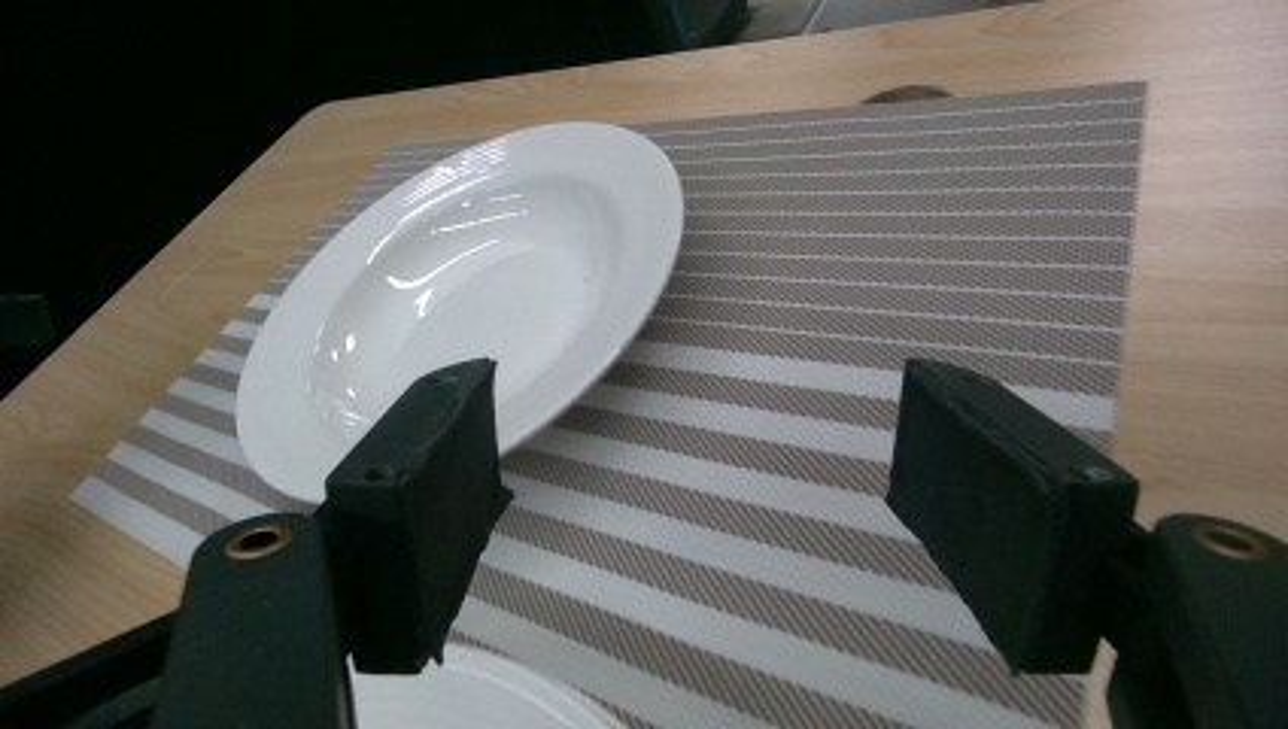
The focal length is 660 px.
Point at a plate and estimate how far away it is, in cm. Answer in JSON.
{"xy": [502, 265], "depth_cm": 32.5}
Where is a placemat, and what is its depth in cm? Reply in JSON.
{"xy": [709, 581], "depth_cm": 19.6}
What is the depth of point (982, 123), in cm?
27.3
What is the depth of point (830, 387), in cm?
22.2
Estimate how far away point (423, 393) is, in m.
0.090
